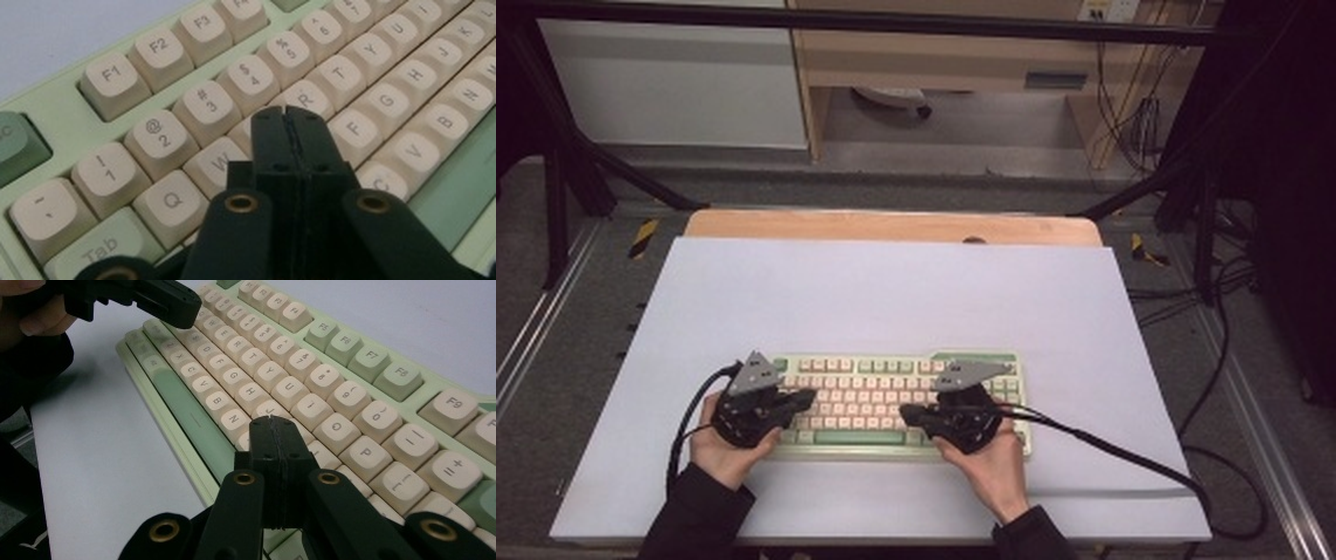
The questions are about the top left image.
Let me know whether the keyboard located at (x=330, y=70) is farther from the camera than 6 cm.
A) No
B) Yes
B
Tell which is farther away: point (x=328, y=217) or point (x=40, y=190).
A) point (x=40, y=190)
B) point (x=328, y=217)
A
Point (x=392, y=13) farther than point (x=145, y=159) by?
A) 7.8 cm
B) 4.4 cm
B
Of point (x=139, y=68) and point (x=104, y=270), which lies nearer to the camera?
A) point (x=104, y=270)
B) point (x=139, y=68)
A
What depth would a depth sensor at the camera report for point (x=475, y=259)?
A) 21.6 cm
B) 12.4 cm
B
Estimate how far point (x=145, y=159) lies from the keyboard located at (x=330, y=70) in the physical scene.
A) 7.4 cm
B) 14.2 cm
A
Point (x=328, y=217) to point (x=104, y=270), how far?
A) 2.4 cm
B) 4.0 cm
B
